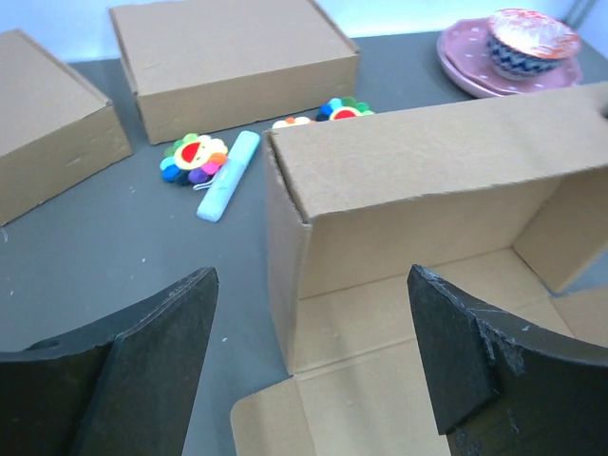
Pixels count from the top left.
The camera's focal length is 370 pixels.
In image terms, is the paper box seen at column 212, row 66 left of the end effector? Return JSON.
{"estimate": true}
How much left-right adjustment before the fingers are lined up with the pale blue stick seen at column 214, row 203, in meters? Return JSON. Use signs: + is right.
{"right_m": -0.094}
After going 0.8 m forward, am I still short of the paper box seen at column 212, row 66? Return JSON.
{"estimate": false}
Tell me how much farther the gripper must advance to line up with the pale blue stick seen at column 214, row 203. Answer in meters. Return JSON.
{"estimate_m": 0.167}
